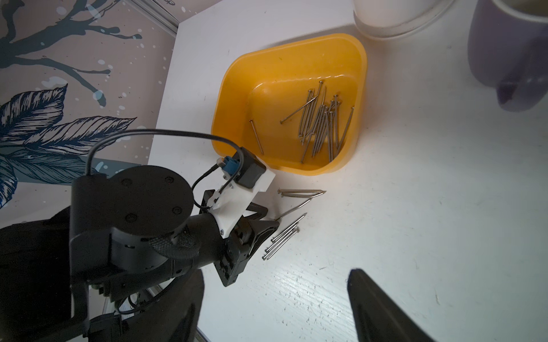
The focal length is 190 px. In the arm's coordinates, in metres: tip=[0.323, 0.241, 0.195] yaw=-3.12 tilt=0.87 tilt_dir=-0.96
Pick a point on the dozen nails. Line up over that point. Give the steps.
Dozen nails: at (320, 124)
Where the gripper would land: (354, 240)
Offset right in the picture ≈ -0.036 m
Offset up in the picture ≈ 0.155 m
Picture right, in the arm's axes = (cos(yaw), sin(yaw)) = (cos(-3.12), sin(-3.12)) = (-1.000, -0.022)
Picture up, in the arm's axes = (-sin(yaw), cos(yaw)) = (0.022, -1.000)
Move = offset right × picture right + offset up × picture up = -0.036 × (-1.000, -0.022) + 0.155 × (0.022, -1.000) = (0.039, -0.154) m
Target = tip + move = (0.323, 0.241) + (0.039, -0.154) = (0.362, 0.087) m
Length of the move = √(0.039² + (-0.154)²) = 0.159 m
Lined up before moving (within 0.02 m)? 0.159 ≥ 0.02, so no
